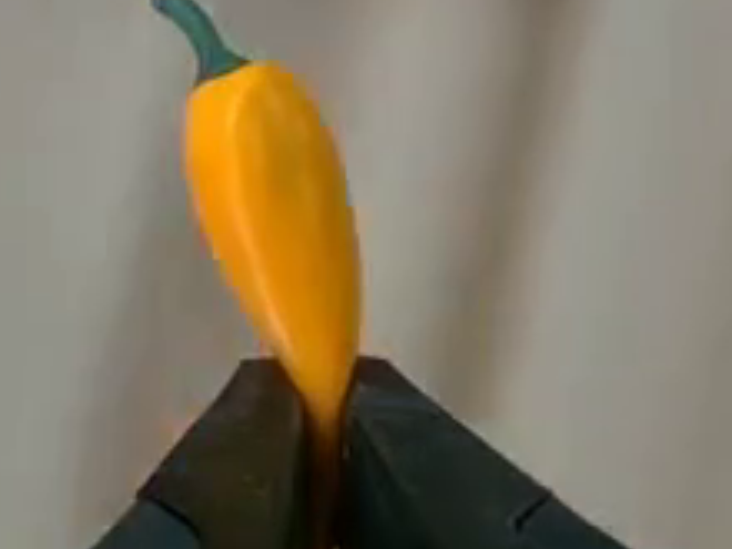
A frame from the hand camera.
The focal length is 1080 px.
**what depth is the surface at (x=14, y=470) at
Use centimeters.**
20.5 centimeters.

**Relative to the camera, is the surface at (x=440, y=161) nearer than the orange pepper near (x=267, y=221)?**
No.

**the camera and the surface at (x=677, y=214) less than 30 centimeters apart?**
Yes.

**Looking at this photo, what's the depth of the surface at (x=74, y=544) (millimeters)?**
207 millimeters.

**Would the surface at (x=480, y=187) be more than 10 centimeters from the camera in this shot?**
Yes.

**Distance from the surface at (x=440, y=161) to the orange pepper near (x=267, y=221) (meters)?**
0.139 meters.

